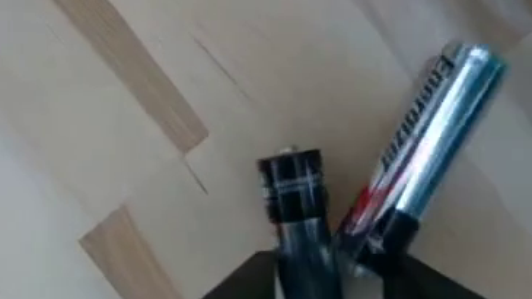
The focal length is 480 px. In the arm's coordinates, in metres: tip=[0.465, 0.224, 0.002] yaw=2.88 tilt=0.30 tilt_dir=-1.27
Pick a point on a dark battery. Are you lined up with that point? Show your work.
Dark battery: at (302, 255)
Going straight down, the gripper lands at: (327, 273)
Gap right in the picture ≈ -0.006 m
Gap up in the picture ≈ 0.006 m
Picture right, in the arm's axes = (cos(yaw), sin(yaw)) = (cos(2.88), sin(2.88)) = (-0.966, 0.259)
Picture up, in the arm's axes = (-sin(yaw), cos(yaw)) = (-0.259, -0.966)
Move = gap right × picture right + gap up × picture up = -0.006 × (-0.966, 0.259) + 0.006 × (-0.259, -0.966) = (0.004, -0.007) m
New position = tip + move = (0.465, 0.224) + (0.004, -0.007) = (0.469, 0.217) m
Length of the move = √(0.004² + (-0.007)²) = 0.008 m
Lined up (within 0.02 m)? 0.008 < 0.02, so yes
